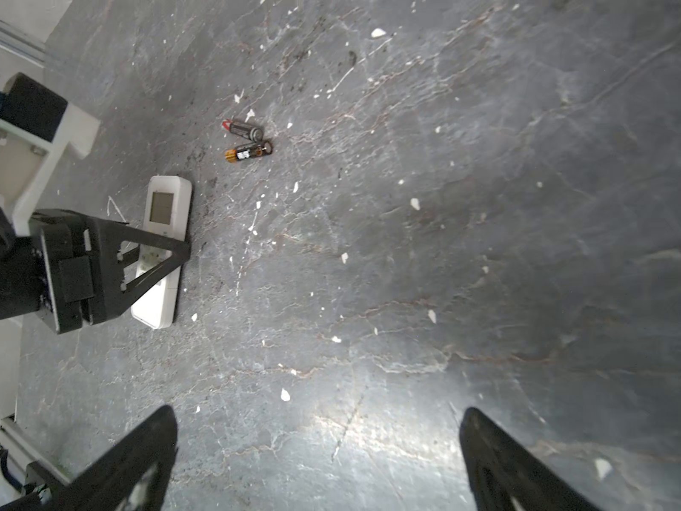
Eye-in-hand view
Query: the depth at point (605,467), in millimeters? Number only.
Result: 118
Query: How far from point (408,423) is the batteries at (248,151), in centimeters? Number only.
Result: 20.0
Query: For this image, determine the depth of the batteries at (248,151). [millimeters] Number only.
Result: 215
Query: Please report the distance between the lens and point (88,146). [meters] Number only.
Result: 0.191
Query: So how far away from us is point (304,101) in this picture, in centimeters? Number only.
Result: 20.4
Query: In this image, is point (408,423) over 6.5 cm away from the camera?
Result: yes
